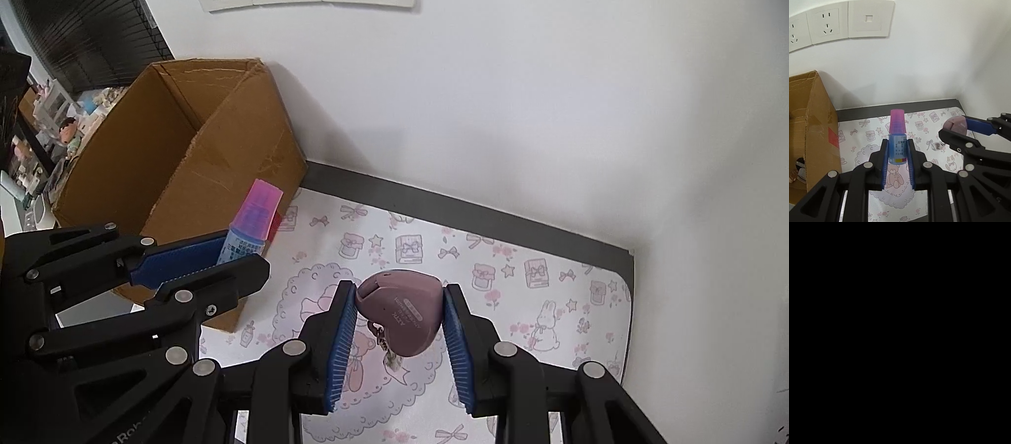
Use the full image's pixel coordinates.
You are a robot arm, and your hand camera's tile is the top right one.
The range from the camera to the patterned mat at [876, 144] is 36.5 cm.
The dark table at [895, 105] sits 45.1 cm from the camera.
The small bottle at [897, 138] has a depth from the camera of 11.8 cm.
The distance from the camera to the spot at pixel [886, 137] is 38.3 cm.
